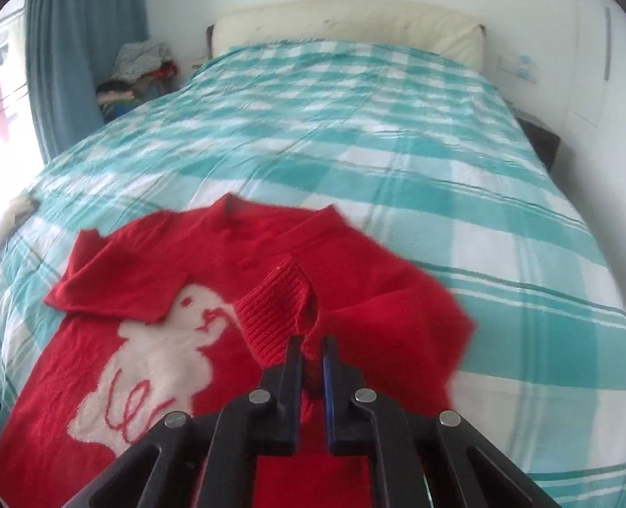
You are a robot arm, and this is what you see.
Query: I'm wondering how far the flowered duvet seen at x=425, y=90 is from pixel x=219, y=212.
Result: This image doesn't seem to have a flowered duvet in it.
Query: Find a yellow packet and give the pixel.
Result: This photo doesn't show any yellow packet.
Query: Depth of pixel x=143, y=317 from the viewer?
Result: 21.2 centimeters
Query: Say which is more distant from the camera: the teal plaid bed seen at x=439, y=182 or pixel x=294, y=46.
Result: Pixel x=294, y=46
